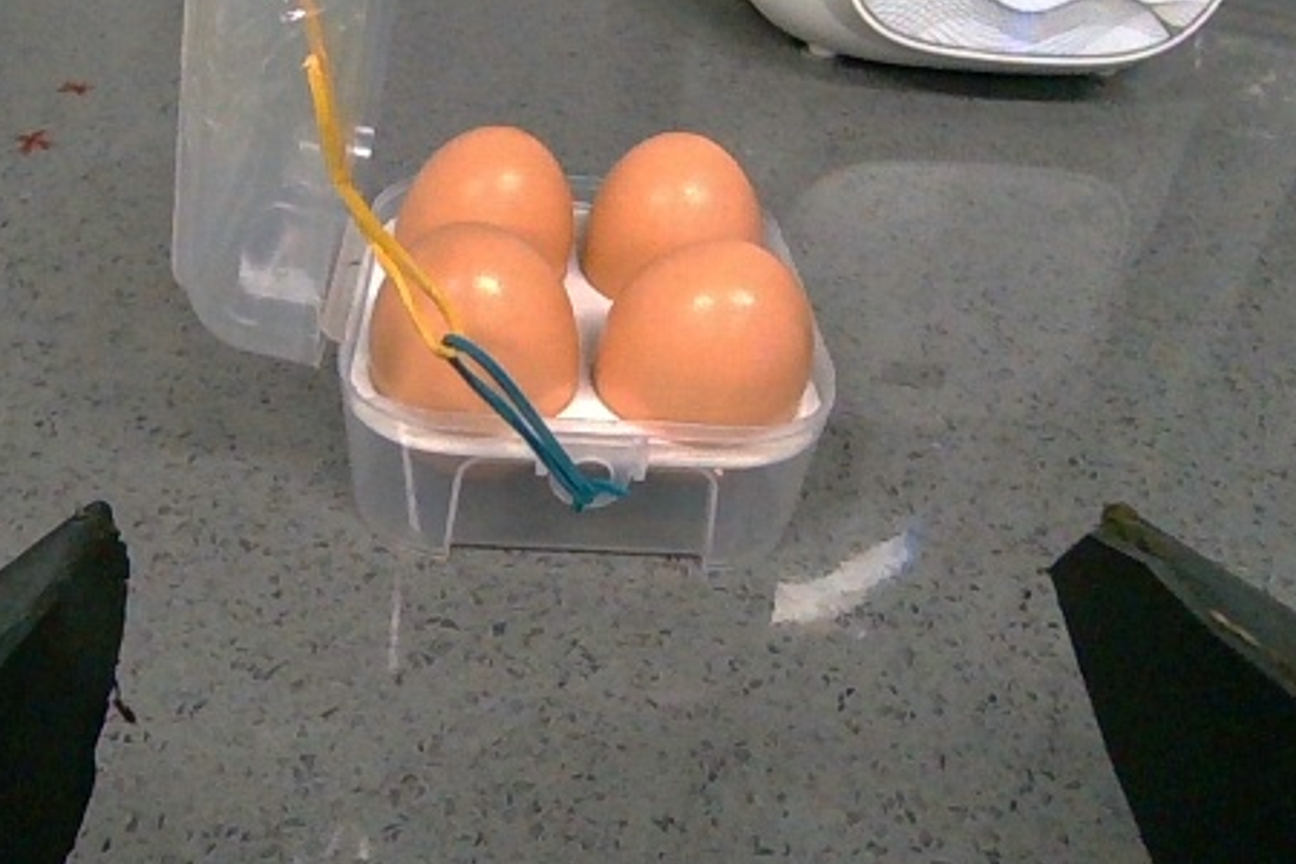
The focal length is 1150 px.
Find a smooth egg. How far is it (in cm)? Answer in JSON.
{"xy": [707, 338], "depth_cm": 21.3}
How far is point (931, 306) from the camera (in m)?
0.328
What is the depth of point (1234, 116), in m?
0.461
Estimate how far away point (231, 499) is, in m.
0.246
